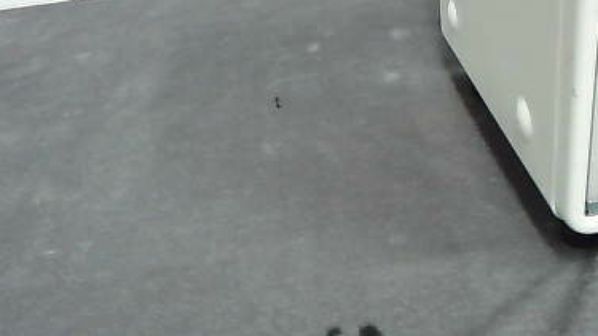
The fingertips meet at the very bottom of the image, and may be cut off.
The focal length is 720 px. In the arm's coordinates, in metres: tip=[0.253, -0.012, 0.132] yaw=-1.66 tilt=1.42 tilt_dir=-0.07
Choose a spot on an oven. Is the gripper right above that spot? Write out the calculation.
Oven: at (558, 2)
Going straight down, the gripper lands: below the image
Error right in the image ≈ 0.070 m
Error up in the image ≈ 0.138 m
Image right, in the arm's axes = (cos(yaw), sin(yaw)) = (cos(-1.66), sin(-1.66)) = (-0.089, -0.996)
Image up, in the arm's axes = (-sin(yaw), cos(yaw)) = (0.996, -0.089)
Move = error right × image right + error up × image up = 0.070 × (-0.089, -0.996) + 0.138 × (0.996, -0.089) = (0.131, -0.082) m
Goal = tip + move = (0.253, -0.012) + (0.131, -0.082) = (0.384, -0.094) m
Length of the move = √(0.131² + (-0.082)²) = 0.155 m
Lined up (within 0.02 m)? 0.155 ≥ 0.02, so no
